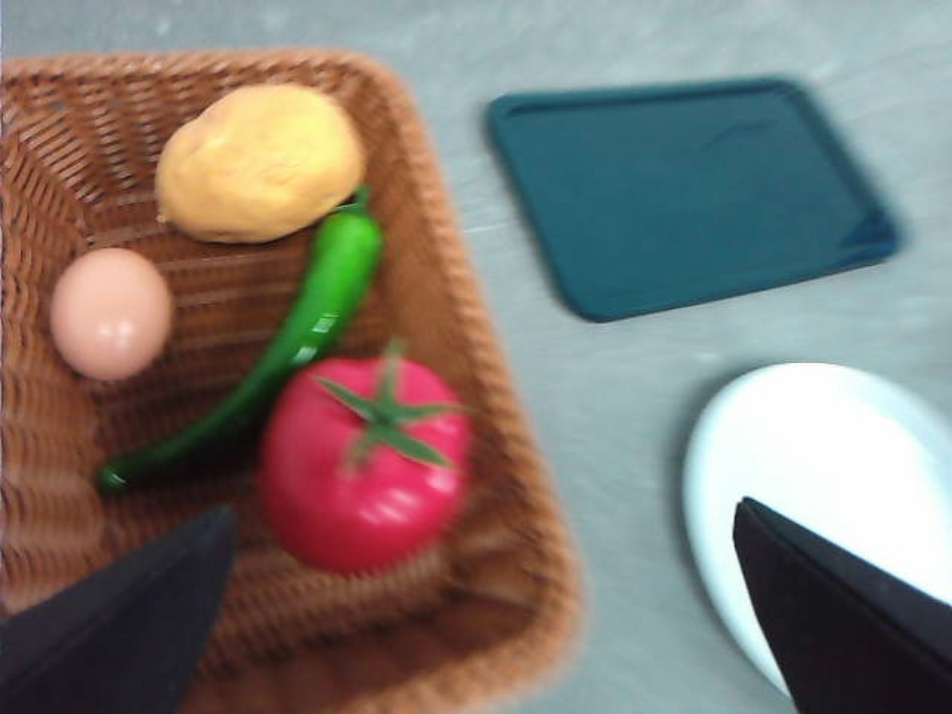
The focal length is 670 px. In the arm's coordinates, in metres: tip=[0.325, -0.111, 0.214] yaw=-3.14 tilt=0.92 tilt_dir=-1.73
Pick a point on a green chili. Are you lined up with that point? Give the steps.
Green chili: at (314, 319)
Where the gripper would land if lowered straight down: (411, 645)
Offset right in the picture ~ -0.051 m
Offset up in the picture ~ 0.129 m
Picture right, in the arm's axes = (cos(yaw), sin(yaw)) = (cos(-3.14), sin(-3.14)) = (-1.000, -0.002)
Picture up, in the arm's axes = (-sin(yaw), cos(yaw)) = (0.002, -1.000)
Move = offset right * picture right + offset up * picture up = -0.051 * (-1.000, -0.002) + 0.129 * (0.002, -1.000) = (0.051, -0.129) m
New position = tip + move = (0.325, -0.111) + (0.051, -0.129) = (0.376, -0.240) m
Distance to move = sqrt(0.051**2 + (-0.129)**2) = 0.139 m
Lined up (within 0.02 m)? 0.139 >= 0.02, so no
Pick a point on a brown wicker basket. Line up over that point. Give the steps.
Brown wicker basket: at (506, 432)
Where the gripper would land if lowered straight down: (411, 645)
Offset right in the picture ~ 0.031 m
Offset up in the picture ~ 0.076 m
Picture right, in the arm's axes = (cos(yaw), sin(yaw)) = (cos(-3.14), sin(-3.14)) = (-1.000, -0.002)
Picture up, in the arm's axes = (-sin(yaw), cos(yaw)) = (0.002, -1.000)
Move = offset right * picture right + offset up * picture up = 0.031 * (-1.000, -0.002) + 0.076 * (0.002, -1.000) = (-0.031, -0.076) m
New position = tip + move = (0.325, -0.111) + (-0.031, -0.076) = (0.294, -0.187) m
Distance to move = sqrt((-0.031)**2 + (-0.076)**2) = 0.082 m
Lined up before the move (within 0.02 m)? 0.082 >= 0.02, so no
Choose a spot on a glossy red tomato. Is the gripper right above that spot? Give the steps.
Glossy red tomato: at (365, 463)
Where the gripper would land if lowered straight down: (411, 645)
Offset right in the picture ~ -0.023 m
Offset up in the picture ~ 0.051 m
Picture right, in the arm's axes = (cos(yaw), sin(yaw)) = (cos(-3.14), sin(-3.14)) = (-1.000, -0.002)
Picture up, in the arm's axes = (-sin(yaw), cos(yaw)) = (0.002, -1.000)
Move = offset right * picture right + offset up * picture up = -0.023 * (-1.000, -0.002) + 0.051 * (0.002, -1.000) = (0.023, -0.051) m
New position = tip + move = (0.325, -0.111) + (0.023, -0.051) = (0.348, -0.162) m
Distance to move = sqrt(0.023**2 + (-0.051)**2) = 0.056 m
Lined up (within 0.02 m)? 0.056 >= 0.02, so no
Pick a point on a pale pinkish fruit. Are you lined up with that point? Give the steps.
Pale pinkish fruit: at (112, 313)
Where the gripper would land if lowered straight down: (411, 645)
Offset right in the picture ~ -0.126 m
Offset up in the picture ~ 0.116 m
Picture right, in the arm's axes = (cos(yaw), sin(yaw)) = (cos(-3.14), sin(-3.14)) = (-1.000, -0.002)
Picture up, in the arm's axes = (-sin(yaw), cos(yaw)) = (0.002, -1.000)
Move = offset right * picture right + offset up * picture up = -0.126 * (-1.000, -0.002) + 0.116 * (0.002, -1.000) = (0.126, -0.116) m
New position = tip + move = (0.325, -0.111) + (0.126, -0.116) = (0.451, -0.227) m
Distance to move = sqrt(0.126**2 + (-0.116)**2) = 0.171 m
Lined up (within 0.02 m)? 0.171 >= 0.02, so no
